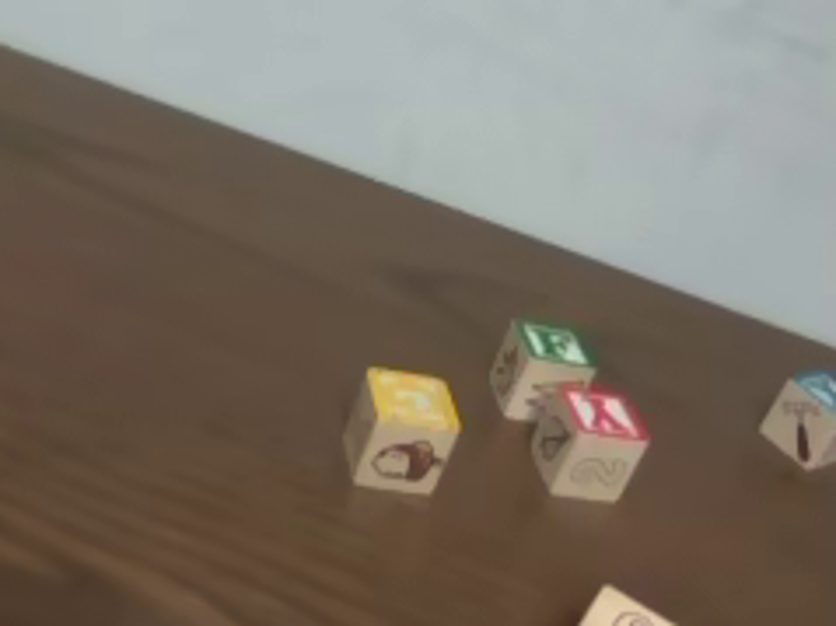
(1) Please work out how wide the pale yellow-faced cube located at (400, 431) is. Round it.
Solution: 0.04 m.
